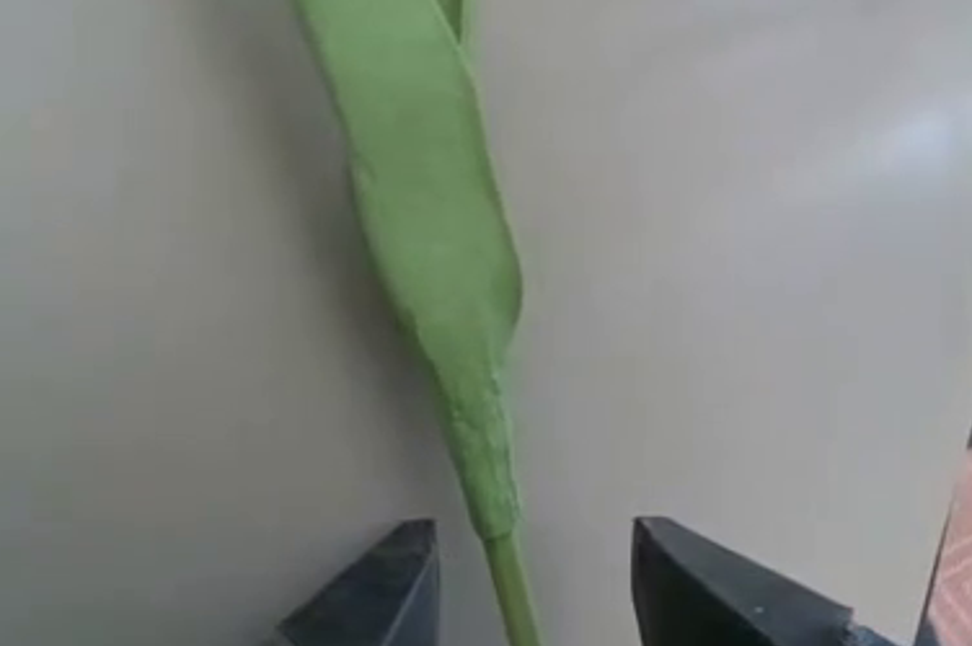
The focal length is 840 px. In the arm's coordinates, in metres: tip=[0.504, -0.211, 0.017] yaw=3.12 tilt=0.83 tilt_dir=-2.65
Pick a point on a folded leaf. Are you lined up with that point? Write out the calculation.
Folded leaf: pixel (433, 177)
Spot straight below the gripper: (510, 559)
Gap right in the image ≈ -0.021 m
Gap up in the image ≈ 0.046 m
Image right, in the arm's axes = (cos(yaw), sin(yaw)) = (cos(3.12), sin(3.12)) = (-1.000, 0.022)
Image up, in the arm's axes = (-sin(yaw), cos(yaw)) = (-0.022, -1.000)
Move = gap right * image right + gap up * image up = -0.021 * (-1.000, 0.022) + 0.046 * (-0.022, -1.000) = (0.020, -0.046) m
New position = tip + move = (0.504, -0.211) + (0.020, -0.046) = (0.524, -0.257) m
Length of the move = sqrt(0.020^2 + (-0.046)^2) = 0.050 m
Lined up (within 0.02 m)? 0.050 >= 0.02, so no
